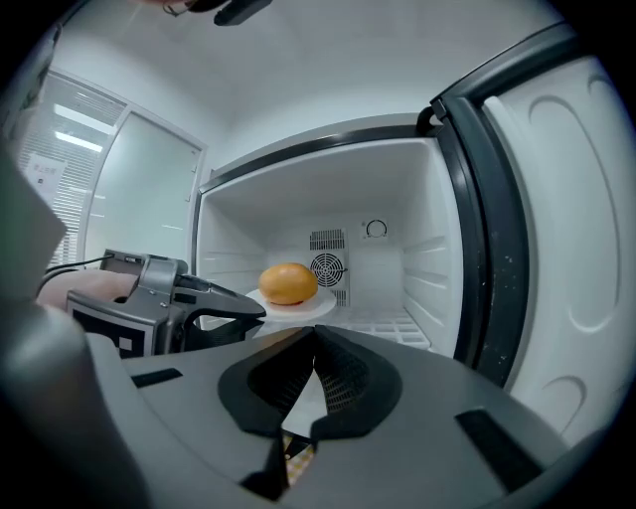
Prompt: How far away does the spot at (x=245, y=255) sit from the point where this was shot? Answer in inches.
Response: 13.3 in.

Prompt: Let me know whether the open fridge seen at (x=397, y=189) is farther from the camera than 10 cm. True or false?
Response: True.

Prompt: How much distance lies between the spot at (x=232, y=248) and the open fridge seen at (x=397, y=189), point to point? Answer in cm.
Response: 34.5 cm.

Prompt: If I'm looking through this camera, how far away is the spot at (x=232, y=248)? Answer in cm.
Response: 30.0 cm.

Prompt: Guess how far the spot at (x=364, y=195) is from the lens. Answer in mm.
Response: 259 mm.

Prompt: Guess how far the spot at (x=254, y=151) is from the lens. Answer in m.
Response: 1.209 m.

